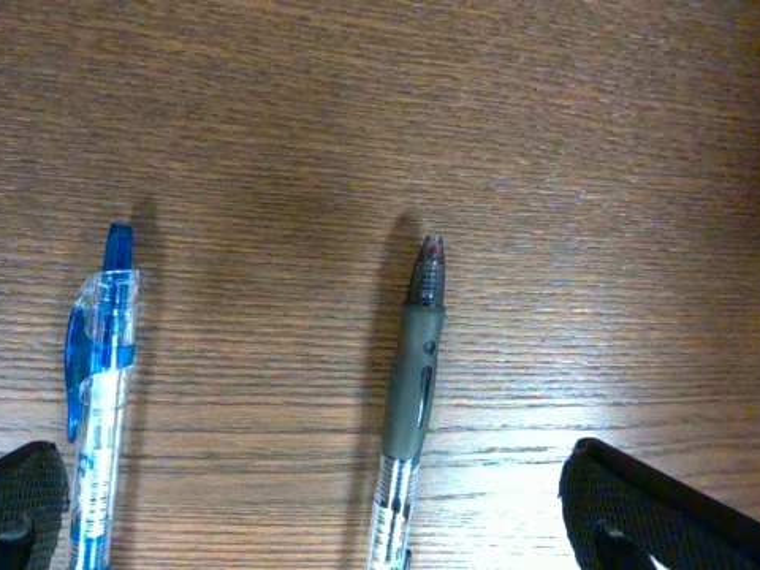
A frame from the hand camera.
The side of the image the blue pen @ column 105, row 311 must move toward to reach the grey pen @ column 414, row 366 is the right.
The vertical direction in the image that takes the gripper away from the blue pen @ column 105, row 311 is down.
